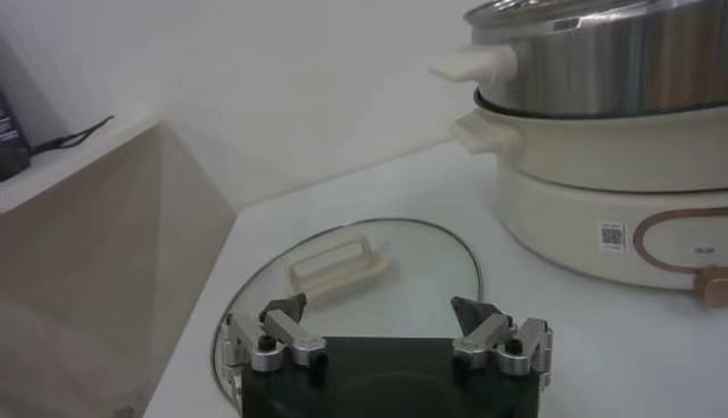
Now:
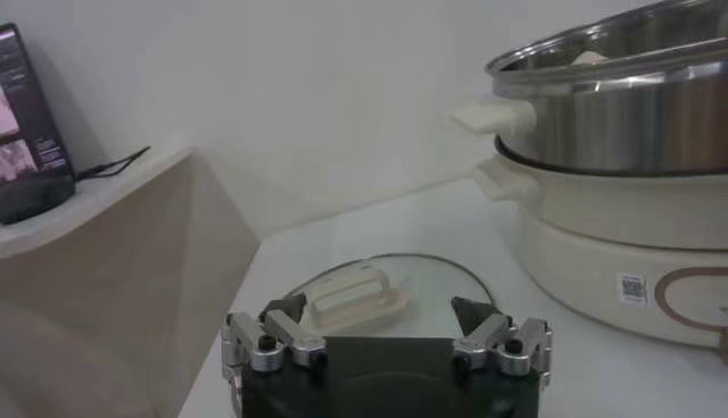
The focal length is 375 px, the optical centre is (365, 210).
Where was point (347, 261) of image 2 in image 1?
[327, 229]
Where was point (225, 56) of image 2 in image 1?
[189, 16]
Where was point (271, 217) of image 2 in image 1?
[247, 189]
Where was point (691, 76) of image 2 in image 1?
[674, 5]
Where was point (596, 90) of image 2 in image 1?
[578, 26]
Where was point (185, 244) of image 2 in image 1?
[159, 220]
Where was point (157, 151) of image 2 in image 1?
[121, 121]
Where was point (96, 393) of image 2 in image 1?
[75, 376]
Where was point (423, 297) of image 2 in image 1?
[405, 258]
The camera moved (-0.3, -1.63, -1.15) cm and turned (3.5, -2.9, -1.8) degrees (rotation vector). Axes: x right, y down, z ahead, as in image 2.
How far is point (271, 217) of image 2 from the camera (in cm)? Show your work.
In image 1: (247, 189)
Lens distortion: small
Without the rotation = (247, 189) rotated by (-3.5, 2.9, 1.8) degrees = (268, 209)
Shift in y = 209 − 217 = -8 px, too small to triangulate
Depth by eye ≈ 71.4 cm
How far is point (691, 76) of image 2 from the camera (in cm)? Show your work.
In image 1: (674, 5)
Lens distortion: small
Without the rotation = (674, 5) rotated by (-3.5, 2.9, 1.8) degrees = (703, 36)
Shift in y = 36 − 76 = -40 px
Pixels from centre = 36 − 210 = -174 px
Depth = (focal length × move down − pixels from centre × move ahead) / shift = (375 × (-1.63) − (-174) × (-1.15)) / (-40) = (-611.25 − 200.1) / (-40) = -811.35 / (-40) = 20.3 cm
